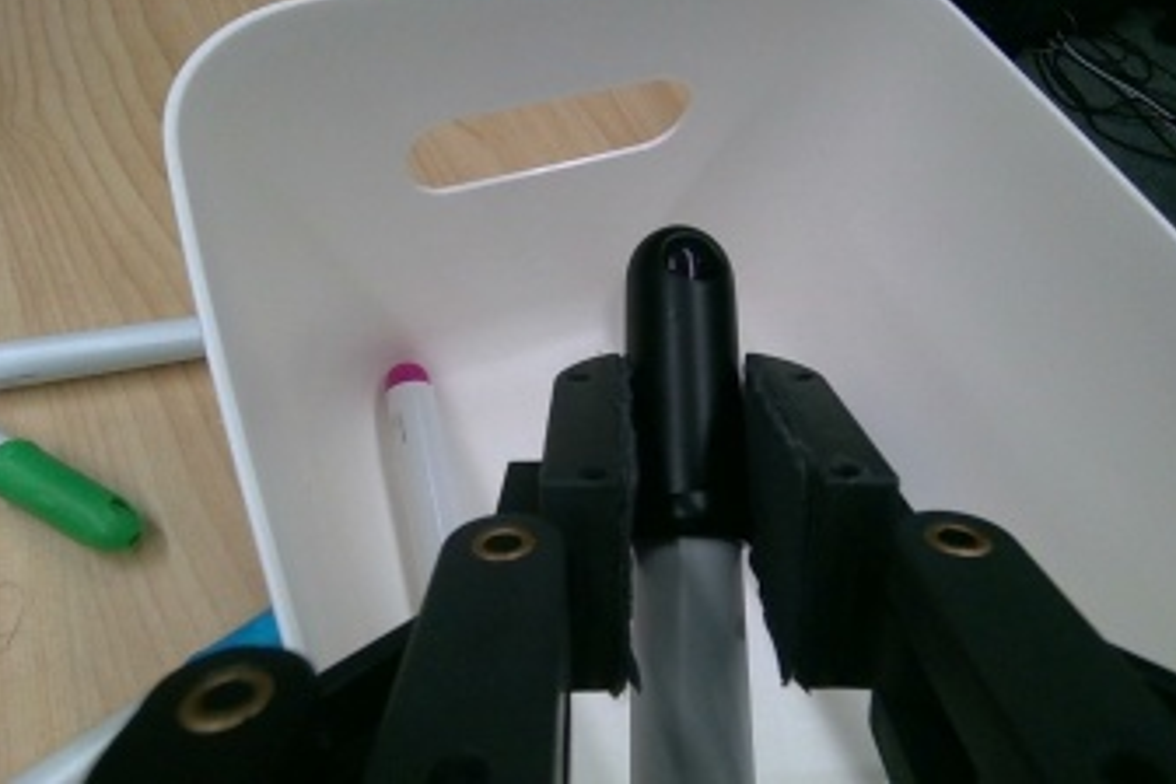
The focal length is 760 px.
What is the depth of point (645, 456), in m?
0.098
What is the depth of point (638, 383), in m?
0.107
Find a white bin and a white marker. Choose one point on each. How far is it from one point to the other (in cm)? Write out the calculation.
White bin: at (1086, 404), depth: about 18.7 cm
White marker: at (425, 512), depth: about 24.0 cm
Difference across the image: about 18.0 cm
Depth difference = 24.0 - 18.7 = 5.3 cm
Distance = sqrt(difference across the image^2 + depth difference^2) = sqrt(18.0^2 + 5.3^2) = 18.8 cm
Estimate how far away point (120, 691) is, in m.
0.209
